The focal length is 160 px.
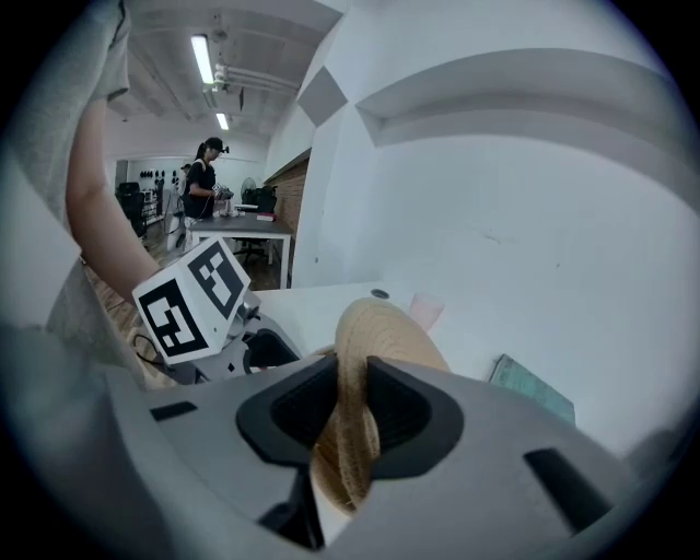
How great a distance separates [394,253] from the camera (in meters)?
0.63

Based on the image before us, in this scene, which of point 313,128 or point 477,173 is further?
point 313,128

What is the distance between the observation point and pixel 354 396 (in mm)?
101

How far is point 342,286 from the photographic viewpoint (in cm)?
56.7

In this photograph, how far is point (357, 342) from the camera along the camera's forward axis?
11.8 cm

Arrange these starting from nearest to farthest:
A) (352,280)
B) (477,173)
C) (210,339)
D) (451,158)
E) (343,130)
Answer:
(210,339) < (477,173) < (451,158) < (343,130) < (352,280)

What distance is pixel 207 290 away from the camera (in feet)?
0.32

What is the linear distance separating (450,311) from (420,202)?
14.49 inches

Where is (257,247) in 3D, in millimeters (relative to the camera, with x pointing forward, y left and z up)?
(2638, 1629, 496)

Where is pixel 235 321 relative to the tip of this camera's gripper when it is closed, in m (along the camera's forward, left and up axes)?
(0.033, 0.106, 0.009)

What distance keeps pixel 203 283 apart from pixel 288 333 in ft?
0.82

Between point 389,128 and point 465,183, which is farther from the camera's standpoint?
point 389,128

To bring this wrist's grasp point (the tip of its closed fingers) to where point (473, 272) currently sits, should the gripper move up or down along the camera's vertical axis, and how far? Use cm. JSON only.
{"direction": "up", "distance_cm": 6.2}

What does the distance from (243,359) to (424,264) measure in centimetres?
53.2

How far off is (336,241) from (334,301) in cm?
40.7

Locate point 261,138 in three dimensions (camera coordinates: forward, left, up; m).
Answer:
(3.417, 2.443, 3.792)

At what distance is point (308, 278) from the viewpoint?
34.02 inches

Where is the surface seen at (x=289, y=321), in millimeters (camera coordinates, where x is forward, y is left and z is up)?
(351, 138, -101)

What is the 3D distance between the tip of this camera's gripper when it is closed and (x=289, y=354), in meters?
0.13

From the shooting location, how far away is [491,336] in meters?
0.34

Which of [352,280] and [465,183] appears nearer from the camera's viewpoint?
[465,183]

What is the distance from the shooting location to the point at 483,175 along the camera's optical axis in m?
0.33

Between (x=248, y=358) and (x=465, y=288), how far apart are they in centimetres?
50.4

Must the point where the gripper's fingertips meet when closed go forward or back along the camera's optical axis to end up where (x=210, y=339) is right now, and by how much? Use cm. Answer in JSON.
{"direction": "back", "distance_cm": 2.0}

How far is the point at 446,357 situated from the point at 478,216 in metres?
0.37

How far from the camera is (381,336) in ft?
0.43

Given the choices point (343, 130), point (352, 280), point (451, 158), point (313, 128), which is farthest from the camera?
point (313, 128)
